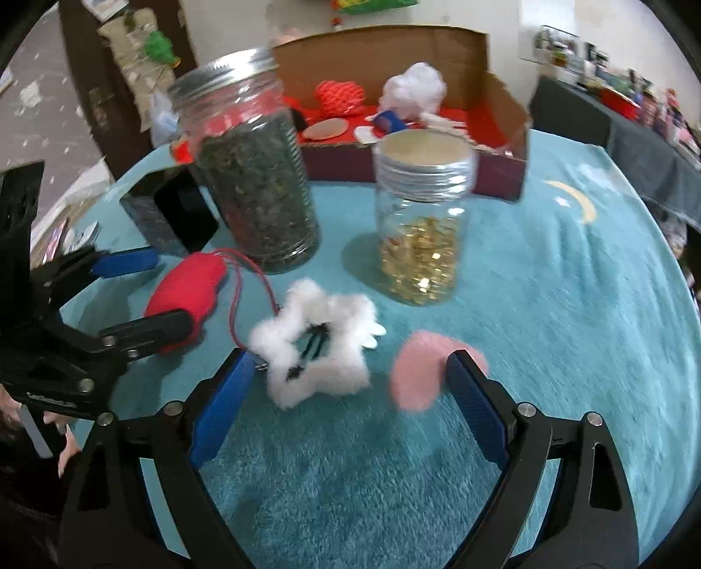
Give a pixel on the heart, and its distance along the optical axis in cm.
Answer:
(189, 293), 13.6 cm

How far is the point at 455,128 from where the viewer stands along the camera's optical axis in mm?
287

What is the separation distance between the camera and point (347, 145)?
0.18m

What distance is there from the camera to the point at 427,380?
11.1 centimetres

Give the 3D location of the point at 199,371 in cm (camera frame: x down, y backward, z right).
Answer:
(5.2, -12.8, -8.3)

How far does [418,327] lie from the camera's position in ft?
0.42

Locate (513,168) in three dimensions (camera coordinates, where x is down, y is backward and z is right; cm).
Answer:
(-7.9, -15.5, 11.8)

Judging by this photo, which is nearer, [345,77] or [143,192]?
[143,192]

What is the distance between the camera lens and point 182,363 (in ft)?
0.43

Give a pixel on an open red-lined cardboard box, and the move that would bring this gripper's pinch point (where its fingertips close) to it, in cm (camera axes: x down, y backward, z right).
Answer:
(504, 101), offset (-20.6, -5.4, 14.7)

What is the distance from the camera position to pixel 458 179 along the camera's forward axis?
86mm

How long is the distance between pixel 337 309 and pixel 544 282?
0.12 meters

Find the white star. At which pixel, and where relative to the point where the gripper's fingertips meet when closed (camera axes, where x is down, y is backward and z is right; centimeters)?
(320, 346), offset (-0.3, -0.1, -1.5)

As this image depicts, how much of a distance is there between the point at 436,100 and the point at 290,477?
1.277ft

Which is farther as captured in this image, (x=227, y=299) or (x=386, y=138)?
(x=227, y=299)

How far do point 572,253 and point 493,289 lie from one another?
0.265 feet

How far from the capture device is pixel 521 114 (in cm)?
14.0

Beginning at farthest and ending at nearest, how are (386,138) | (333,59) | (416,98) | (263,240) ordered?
(333,59) > (416,98) > (263,240) > (386,138)

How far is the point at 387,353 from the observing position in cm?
12.3

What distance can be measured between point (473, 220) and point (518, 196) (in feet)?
0.17
